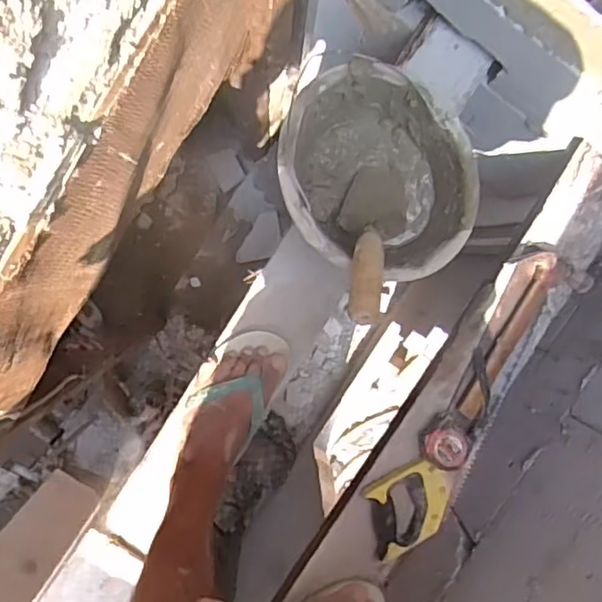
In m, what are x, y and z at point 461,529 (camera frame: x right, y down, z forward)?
(0.305, 0.434, 1.187)

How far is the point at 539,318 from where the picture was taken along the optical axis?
3.083 ft

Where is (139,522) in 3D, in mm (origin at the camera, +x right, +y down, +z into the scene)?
(-243, 335, 941)

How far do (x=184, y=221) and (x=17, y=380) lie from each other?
197.4 centimetres

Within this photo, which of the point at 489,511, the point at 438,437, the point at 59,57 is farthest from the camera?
the point at 489,511

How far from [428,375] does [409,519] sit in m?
0.218

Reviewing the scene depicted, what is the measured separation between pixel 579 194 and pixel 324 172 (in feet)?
1.288

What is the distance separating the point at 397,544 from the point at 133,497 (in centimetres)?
40.7

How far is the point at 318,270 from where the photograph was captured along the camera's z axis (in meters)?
0.936

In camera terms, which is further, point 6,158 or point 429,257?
point 429,257

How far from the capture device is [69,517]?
2.476 ft

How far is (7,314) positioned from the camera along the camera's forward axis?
2.435 feet

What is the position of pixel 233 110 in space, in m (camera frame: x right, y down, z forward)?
(-0.292, -0.825, 2.700)

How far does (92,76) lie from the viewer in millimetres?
594

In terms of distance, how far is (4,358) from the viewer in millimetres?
823

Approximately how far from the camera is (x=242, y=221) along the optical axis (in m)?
2.809

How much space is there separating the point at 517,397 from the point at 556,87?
0.632 metres

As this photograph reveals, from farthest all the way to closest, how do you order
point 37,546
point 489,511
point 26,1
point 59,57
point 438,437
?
1. point 489,511
2. point 438,437
3. point 37,546
4. point 59,57
5. point 26,1

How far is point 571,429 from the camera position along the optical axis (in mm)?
1043

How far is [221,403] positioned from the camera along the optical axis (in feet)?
2.850

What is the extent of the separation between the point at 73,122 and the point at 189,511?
0.469 metres

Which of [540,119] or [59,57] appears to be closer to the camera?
[59,57]

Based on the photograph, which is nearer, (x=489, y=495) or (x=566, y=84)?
(x=566, y=84)
